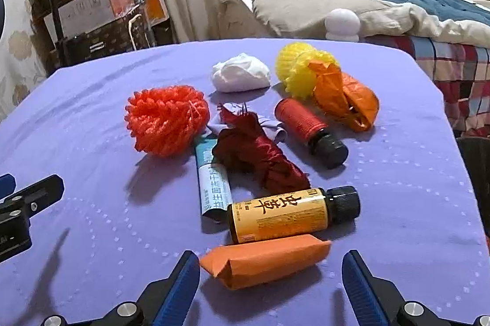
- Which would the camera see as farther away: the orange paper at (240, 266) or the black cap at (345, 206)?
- The black cap is further away.
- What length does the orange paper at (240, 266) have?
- Maybe 5.8cm.
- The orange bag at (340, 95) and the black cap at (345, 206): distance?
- Straight line: 9.6cm.
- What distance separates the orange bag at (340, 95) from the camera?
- It's about 19.3cm away.
